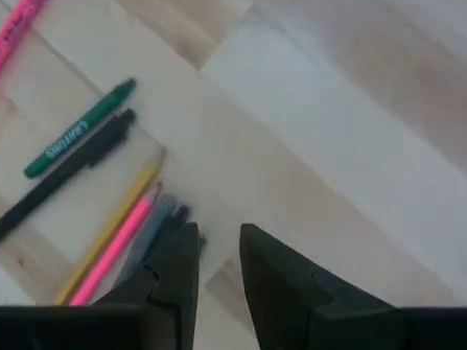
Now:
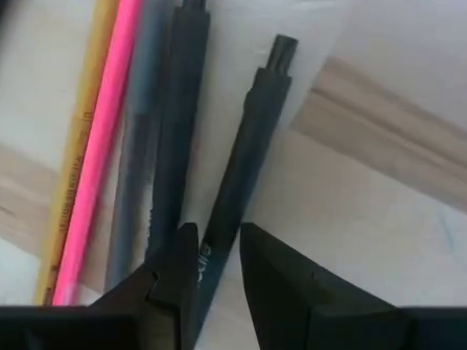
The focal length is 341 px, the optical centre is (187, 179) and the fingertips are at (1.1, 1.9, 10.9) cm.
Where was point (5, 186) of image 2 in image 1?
[36, 261]
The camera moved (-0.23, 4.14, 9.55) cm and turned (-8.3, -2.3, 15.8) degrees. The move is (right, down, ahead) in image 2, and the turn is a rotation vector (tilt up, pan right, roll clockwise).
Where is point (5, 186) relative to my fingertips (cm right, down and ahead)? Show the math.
Match in image 1: (36, 261)
Lens distortion: small
With the camera's turn undone = (36, 261) rotated by (8.3, 2.3, -15.8) degrees = (76, 244)
Parallax in x = 76 − 5 = 71 px
Pixels from centre = 76 − 187 = -111 px
Depth = (focal length × move right − pixels from centre × move ahead) / parallax = (341 × (-0.23) − (-111) × 9.55) / 71 = (-78.43 − (-1060.05)) / 71 = 981.62 / 71 = 13.8 cm
Right of the camera = (x − centre x) × depth / focal length = (5 − 187) × 13.8 / 341 = -7.4 cm
Down from the camera = (y − centre y) × depth / focal length = (186 − 179) × 13.8 / 341 = 0.3 cm
Offset = (right, down, depth) − fingertips = (-7.4, 0.3, 13.8) − (1.1, 1.9, 10.9) = (-8.5, -1.6, 2.9) cm
Would the fingertips close on that exact spot? no
